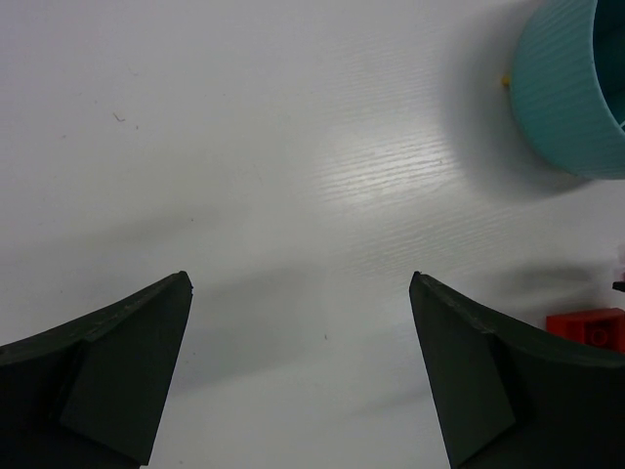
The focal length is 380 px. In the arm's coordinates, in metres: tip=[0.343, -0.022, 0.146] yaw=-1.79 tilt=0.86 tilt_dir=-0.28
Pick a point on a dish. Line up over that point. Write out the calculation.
Dish: pixel (571, 99)
Where the gripper would land: (292, 257)
Offset right in the picture ≈ 0.164 m
Offset up in the picture ≈ 0.097 m
Picture right, in the arm's axes = (cos(yaw), sin(yaw)) = (cos(-1.79), sin(-1.79)) = (-0.217, -0.976)
Picture up, in the arm's axes = (-sin(yaw), cos(yaw)) = (0.976, -0.217)
Move = offset right × picture right + offset up × picture up = 0.164 × (-0.217, -0.976) + 0.097 × (0.976, -0.217) = (0.059, -0.181) m
Goal = tip + move = (0.343, -0.022) + (0.059, -0.181) = (0.402, -0.203) m
Length of the move = √(0.059² + (-0.181)²) = 0.190 m
Lined up before the move (within 0.02 m)? 0.190 ≥ 0.02, so no
